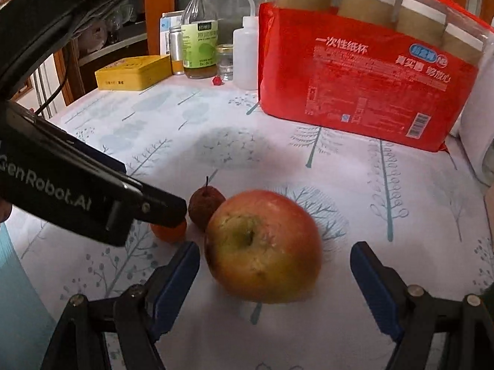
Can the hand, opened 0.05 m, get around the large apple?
No
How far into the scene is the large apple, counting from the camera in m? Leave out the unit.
0.101
